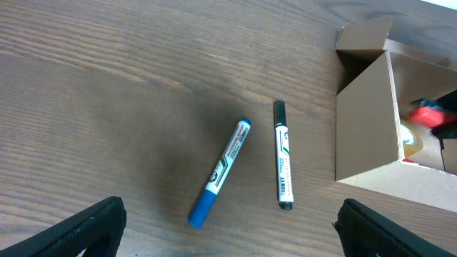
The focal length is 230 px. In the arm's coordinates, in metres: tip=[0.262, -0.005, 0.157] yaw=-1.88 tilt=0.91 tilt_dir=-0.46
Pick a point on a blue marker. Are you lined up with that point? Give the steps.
Blue marker: pixel (202, 209)
Going straight down, the gripper lands at: (199, 226)
Gap right in the picture ≈ 0.002 m
Gap up in the picture ≈ 0.016 m
Picture right, in the arm's axes = (cos(yaw), sin(yaw)) = (cos(-1.88), sin(-1.88)) = (-0.304, -0.953)
Picture up, in the arm's axes = (-sin(yaw), cos(yaw)) = (0.953, -0.304)
Move = gap right · picture right + gap up · picture up = 0.002 · (-0.304, -0.953) + 0.016 · (0.953, -0.304) = (0.015, -0.007) m
Goal = tip + move = (0.262, -0.005) + (0.015, -0.007) = (0.277, -0.012) m
Distance to move = √(0.015² + (-0.007)²) = 0.017 m
Lined up (within 0.02 m)? 0.017 < 0.02, so yes
